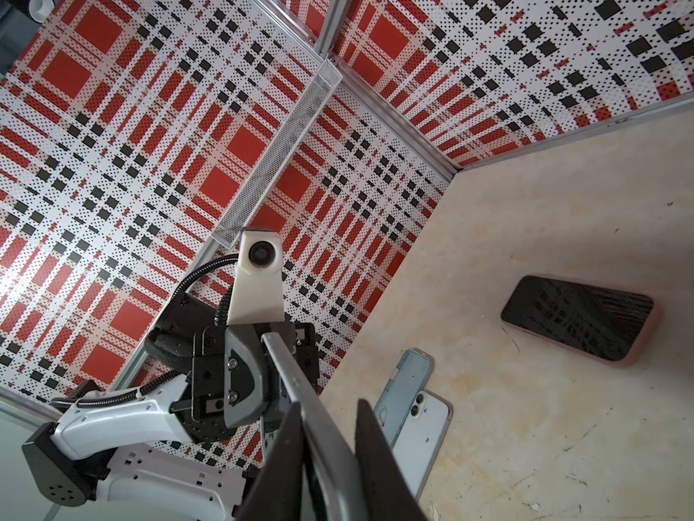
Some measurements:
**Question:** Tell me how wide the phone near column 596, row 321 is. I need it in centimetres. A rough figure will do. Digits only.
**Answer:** 7

